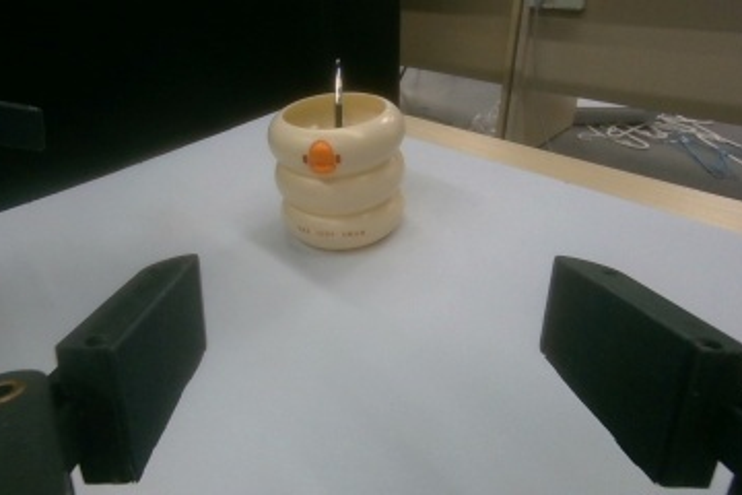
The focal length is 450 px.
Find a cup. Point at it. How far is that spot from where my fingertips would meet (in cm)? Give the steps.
Where the fingertips would meet: at (366, 273), depth ≈ 11.2 cm
Cup: at (343, 170), depth ≈ 30.9 cm
Forward = object depth − fingertip depth = 30.9 − 11.2 = 19.7 cm
Right of the fingertips ≈ 0.0 cm
Down from the fingertips ≈ -6.0 cm
Total distance = √(forward² + right² + down²) = √(19.7² + 0.0² + (-6.0)²) = 20.6 cm
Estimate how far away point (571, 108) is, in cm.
213.5
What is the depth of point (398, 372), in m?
0.26
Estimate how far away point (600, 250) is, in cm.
33.3
